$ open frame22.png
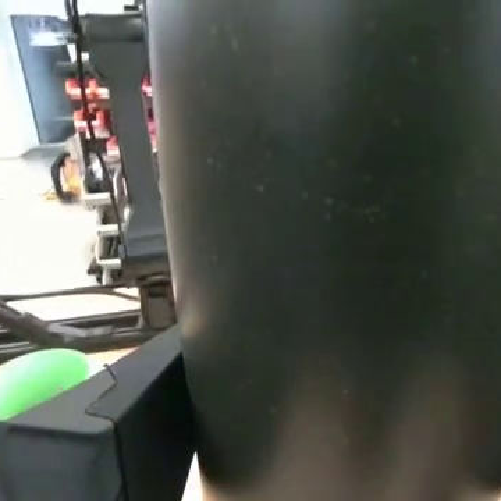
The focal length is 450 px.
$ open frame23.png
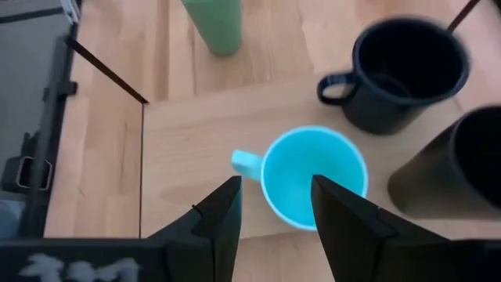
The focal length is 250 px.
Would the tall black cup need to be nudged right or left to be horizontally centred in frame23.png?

left

